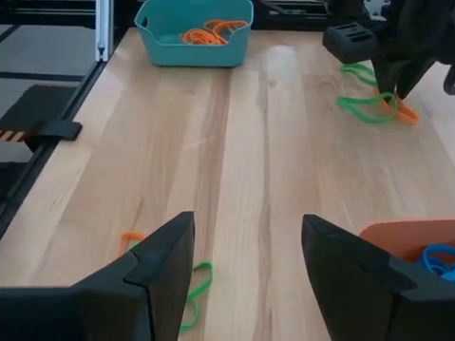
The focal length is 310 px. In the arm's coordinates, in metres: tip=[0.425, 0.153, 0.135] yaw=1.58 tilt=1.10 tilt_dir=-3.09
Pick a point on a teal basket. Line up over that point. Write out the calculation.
Teal basket: pixel (168, 17)
Spot straight below the gripper: (251, 335)
Offset right in the image ≈ -0.100 m
Offset up in the image ≈ 0.422 m
Image right, in the arm's axes = (cos(yaw), sin(yaw)) = (cos(1.58), sin(1.58)) = (-0.009, 1.000)
Image up, in the arm's axes = (-sin(yaw), cos(yaw)) = (-1.000, -0.009)
Move = offset right · image right + offset up · image up = -0.100 · (-0.009, 1.000) + 0.422 · (-1.000, -0.009) = (-0.421, -0.104) m
Goal = tip + move = (0.425, 0.153) + (-0.421, -0.104) = (0.004, 0.049) m
Distance to move = √((-0.421)² + (-0.104)²) = 0.434 m
Already lined up (within 0.02 m)? 0.434 ≥ 0.02, so no
